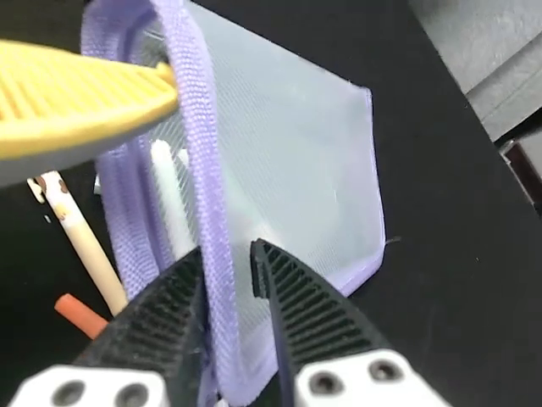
Q: Estimate, in the real 3D scene, the distance from the spot at pixel [35, 226] to the spot at pixel [199, 187]. [centimetres] Tell me briefly.
A: I'd say 14.0 centimeters.
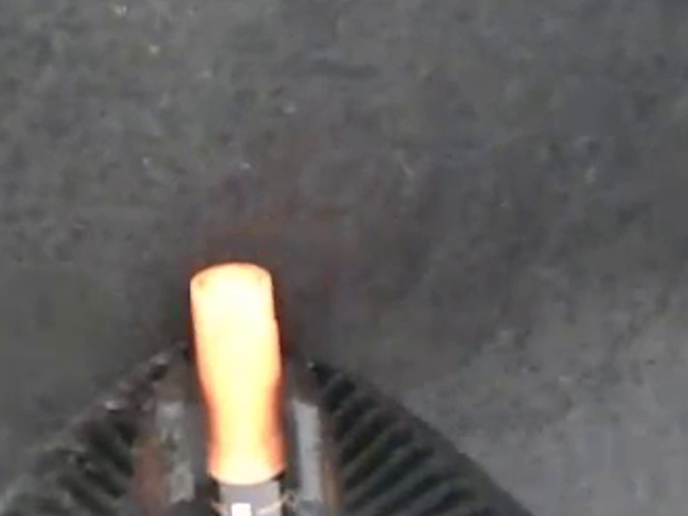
Q: Estimate, in the real 3D scene, the distance from the orange-capped black pen at [235, 335] to the spot at pixel [542, 333]. [centimetres] Tell me briefly.
A: I'd say 4.2 centimeters.
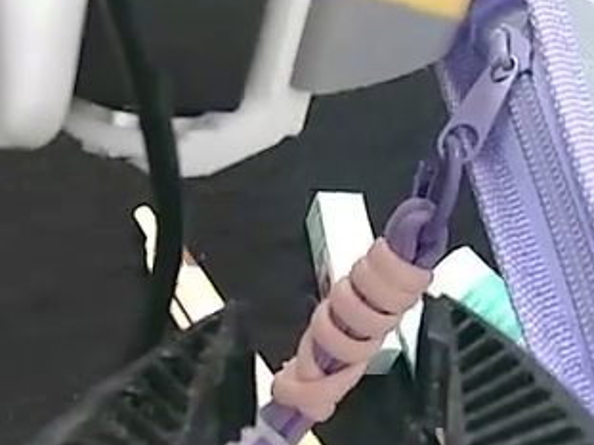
Q: Estimate, in the real 3D scene, the distance from the spot at pixel [214, 127] to the white-and-green glue stick at [340, 233]. [centimetres] Tell me briefly.
A: I'd say 16.2 centimeters.
